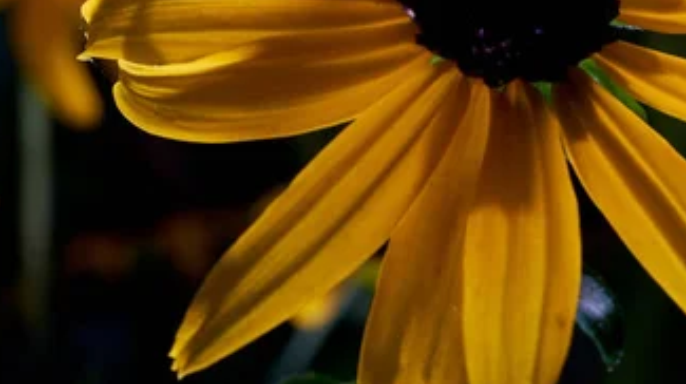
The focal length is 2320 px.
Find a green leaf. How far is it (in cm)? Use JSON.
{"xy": [600, 319], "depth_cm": 18.8}
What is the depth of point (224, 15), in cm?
19.0
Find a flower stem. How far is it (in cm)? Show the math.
Position in the image: (34, 209)
Edge pixels: (26, 81), (39, 342)
Size in pixels = sqrt((39 - 26)^2 + (342 - 81)^2) = 261 px
Real size ≈ 3.7 cm
Distance = focal length * real size / size in pixels = 2320 * 3.7 / 261 = 32.9 cm
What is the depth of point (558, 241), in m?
0.184
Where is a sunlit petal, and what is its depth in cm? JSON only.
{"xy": [674, 228], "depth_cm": 18.6}
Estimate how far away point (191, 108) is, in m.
0.184
